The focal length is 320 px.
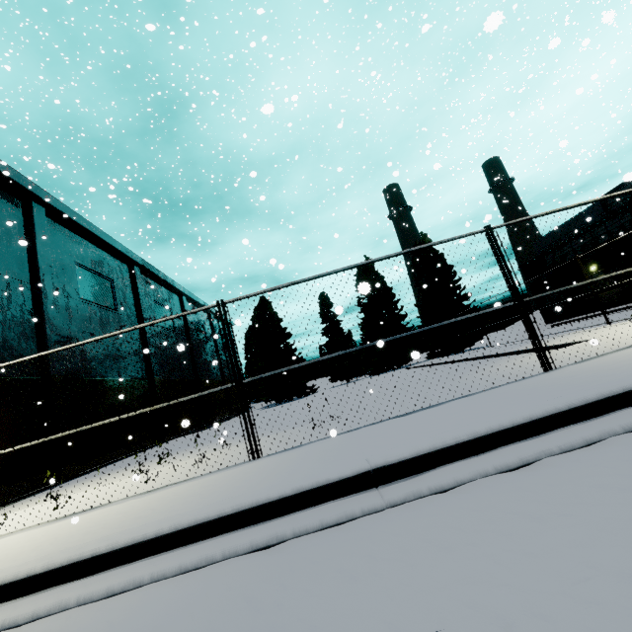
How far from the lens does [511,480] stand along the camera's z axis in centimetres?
271

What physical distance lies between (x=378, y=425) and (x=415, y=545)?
10.8 ft

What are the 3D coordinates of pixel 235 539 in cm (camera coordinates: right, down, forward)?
(-76, 210, 297)

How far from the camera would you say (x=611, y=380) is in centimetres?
375

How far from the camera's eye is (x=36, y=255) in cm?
1692

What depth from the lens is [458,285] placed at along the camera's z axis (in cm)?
3023

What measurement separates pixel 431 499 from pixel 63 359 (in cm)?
2002

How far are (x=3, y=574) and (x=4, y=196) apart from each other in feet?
67.9

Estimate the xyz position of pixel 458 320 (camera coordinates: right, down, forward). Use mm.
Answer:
(2716, 85, 6016)

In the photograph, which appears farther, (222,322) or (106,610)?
(222,322)

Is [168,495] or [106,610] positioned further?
[168,495]

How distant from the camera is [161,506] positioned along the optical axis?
4.24 meters

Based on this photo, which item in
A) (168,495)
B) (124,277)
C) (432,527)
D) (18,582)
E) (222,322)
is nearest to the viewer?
(432,527)

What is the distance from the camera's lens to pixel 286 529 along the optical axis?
9.30 ft

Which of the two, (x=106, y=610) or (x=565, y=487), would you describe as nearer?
(x=565, y=487)

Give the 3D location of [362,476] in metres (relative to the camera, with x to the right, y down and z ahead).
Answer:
(0.49, 1.66, 3.28)

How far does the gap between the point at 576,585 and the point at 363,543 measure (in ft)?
4.36

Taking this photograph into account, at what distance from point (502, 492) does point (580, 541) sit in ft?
2.61

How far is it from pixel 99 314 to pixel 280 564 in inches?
950

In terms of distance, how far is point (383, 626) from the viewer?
159 centimetres

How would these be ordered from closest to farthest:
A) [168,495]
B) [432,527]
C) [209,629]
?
[209,629]
[432,527]
[168,495]

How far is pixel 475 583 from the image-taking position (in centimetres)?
172

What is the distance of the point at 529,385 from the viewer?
509 cm
